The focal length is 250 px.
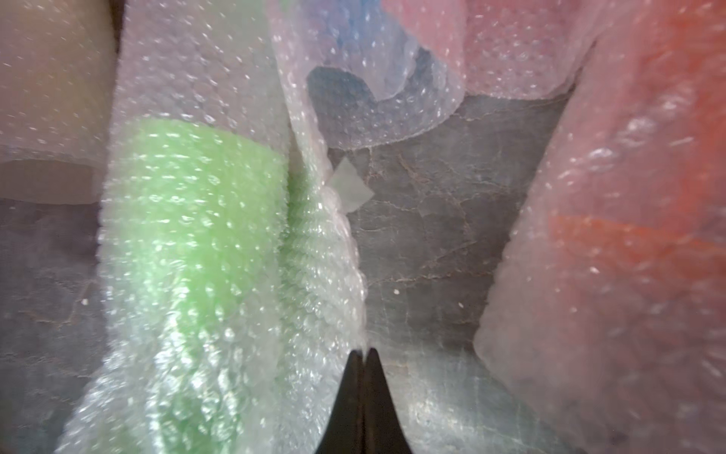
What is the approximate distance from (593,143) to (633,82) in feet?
0.071

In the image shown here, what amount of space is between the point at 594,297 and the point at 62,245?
1.412 ft

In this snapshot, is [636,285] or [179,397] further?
[179,397]

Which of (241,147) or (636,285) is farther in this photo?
(241,147)

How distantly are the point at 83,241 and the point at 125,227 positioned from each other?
0.237m

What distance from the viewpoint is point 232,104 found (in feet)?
0.361

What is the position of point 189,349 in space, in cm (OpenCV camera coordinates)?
(-6.4, 4.5, 9.7)

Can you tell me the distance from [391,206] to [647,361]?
0.125m

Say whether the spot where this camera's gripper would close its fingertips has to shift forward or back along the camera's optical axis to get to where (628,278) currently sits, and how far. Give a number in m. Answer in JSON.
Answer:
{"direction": "back", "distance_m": 0.018}

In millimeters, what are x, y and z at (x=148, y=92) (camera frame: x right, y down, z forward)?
(-90, -52, 109)

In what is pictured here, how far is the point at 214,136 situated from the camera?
0.351 ft

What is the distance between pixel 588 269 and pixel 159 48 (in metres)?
0.185

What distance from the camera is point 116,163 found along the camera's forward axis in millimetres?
111

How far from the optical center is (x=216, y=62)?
0.110 meters

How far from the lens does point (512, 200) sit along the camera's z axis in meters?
0.149

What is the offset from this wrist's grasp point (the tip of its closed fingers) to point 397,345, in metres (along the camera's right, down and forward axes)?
(0.024, 0.020, 0.061)

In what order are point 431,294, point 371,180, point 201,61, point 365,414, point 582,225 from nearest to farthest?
point 365,414, point 582,225, point 201,61, point 431,294, point 371,180

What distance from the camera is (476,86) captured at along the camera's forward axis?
6.12 inches

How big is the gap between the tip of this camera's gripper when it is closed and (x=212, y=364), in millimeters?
57

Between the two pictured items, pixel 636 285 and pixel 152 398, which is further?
pixel 152 398

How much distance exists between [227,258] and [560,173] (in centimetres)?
13.3

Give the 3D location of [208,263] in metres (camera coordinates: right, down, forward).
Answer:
(-0.059, 0.015, 0.100)

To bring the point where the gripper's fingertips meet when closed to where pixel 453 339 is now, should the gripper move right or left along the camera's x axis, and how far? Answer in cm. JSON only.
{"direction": "right", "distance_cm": 5.5}

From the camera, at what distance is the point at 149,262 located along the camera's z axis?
0.101m

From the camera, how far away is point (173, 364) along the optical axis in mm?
96

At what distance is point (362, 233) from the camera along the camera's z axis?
17.4 cm

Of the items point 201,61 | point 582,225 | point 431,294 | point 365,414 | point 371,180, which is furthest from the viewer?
point 371,180
